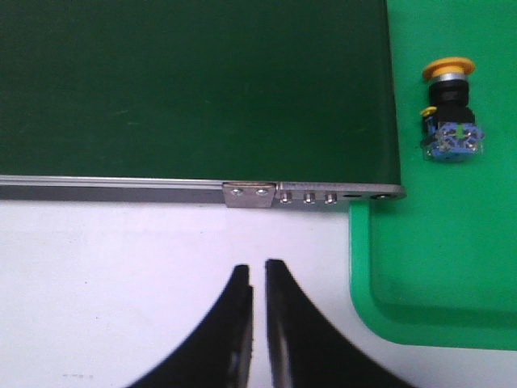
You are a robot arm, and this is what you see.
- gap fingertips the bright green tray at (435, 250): 224 mm
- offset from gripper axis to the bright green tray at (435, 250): 132 mm to the right, 80 mm down
